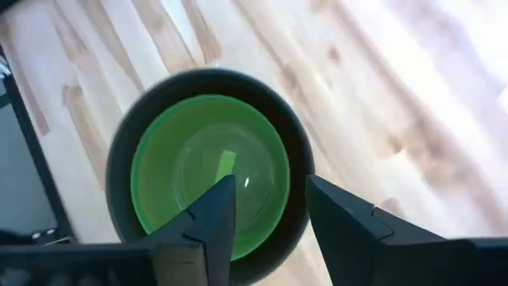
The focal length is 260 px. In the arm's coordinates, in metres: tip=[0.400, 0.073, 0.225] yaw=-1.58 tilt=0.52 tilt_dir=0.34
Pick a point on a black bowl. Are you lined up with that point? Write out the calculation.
Black bowl: at (203, 82)
Where the gripper would land: (287, 182)
Gap right in the image ≈ -0.059 m
Gap up in the image ≈ 0.070 m
Image right, in the arm's axes = (cos(yaw), sin(yaw)) = (cos(-1.58), sin(-1.58)) = (-0.009, -1.000)
Image up, in the arm's axes = (-sin(yaw), cos(yaw)) = (1.000, -0.009)
Move = gap right * image right + gap up * image up = -0.059 * (-0.009, -1.000) + 0.070 * (1.000, -0.009) = (0.071, 0.058) m
Goal = tip + move = (0.400, 0.073) + (0.071, 0.058) = (0.471, 0.131) m
Distance to move = sqrt(0.071^2 + 0.058^2) = 0.092 m
Lined up (within 0.02 m)? 0.092 >= 0.02, so no
